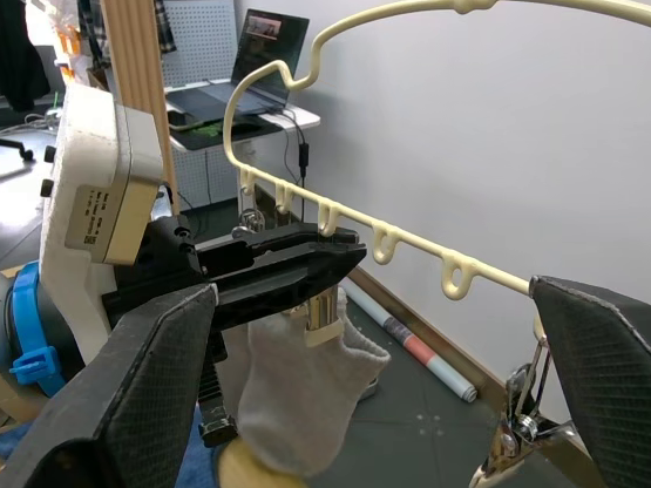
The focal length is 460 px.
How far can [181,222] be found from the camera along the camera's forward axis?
0.176 m

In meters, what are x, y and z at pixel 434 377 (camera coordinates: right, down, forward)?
(0.287, 0.350, 1.194)

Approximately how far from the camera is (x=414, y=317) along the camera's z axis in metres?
1.285

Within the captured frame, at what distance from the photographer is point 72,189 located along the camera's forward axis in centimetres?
12.2

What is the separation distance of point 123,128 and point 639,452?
14.1cm

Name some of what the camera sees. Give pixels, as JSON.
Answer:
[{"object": "grey sock", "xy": [302, 397]}]

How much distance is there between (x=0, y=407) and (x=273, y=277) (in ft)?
0.355

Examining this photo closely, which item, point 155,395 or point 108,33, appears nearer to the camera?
point 155,395

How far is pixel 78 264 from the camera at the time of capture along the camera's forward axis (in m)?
0.136

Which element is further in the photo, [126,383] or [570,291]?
[570,291]

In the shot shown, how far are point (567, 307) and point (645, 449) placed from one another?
0.030 metres

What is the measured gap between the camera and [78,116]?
0.407ft

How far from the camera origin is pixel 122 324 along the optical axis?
0.267 ft

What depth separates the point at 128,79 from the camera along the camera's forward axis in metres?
0.452

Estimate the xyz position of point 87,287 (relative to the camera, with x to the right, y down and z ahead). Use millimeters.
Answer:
(-73, 14, 142)

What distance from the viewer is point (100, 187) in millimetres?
124

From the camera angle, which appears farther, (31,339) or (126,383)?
(31,339)

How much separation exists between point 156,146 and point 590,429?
12.9cm
